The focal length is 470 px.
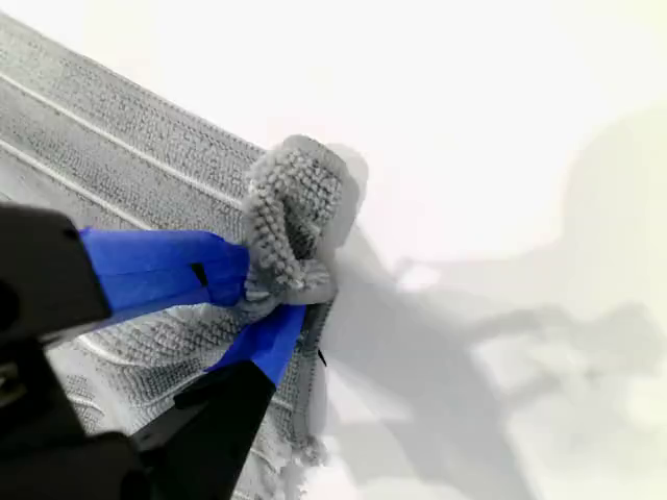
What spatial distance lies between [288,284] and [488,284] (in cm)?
5.3

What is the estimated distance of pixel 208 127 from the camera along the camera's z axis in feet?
0.451

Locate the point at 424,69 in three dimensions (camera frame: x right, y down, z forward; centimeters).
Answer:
(2.1, -4.4, 11.5)

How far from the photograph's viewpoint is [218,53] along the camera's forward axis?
0.427ft

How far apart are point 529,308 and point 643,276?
0.089 ft

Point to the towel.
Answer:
(95, 146)

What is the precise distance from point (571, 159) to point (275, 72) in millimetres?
78

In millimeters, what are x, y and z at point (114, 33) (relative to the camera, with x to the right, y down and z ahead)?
(-65, -63, 139)

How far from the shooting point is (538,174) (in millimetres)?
115

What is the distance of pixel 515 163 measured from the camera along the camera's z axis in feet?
0.379

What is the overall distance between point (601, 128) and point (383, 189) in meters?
0.053

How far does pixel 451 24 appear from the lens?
0.111m

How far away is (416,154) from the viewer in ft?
0.398

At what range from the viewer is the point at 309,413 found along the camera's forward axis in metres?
0.154

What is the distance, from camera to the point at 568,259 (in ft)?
0.390
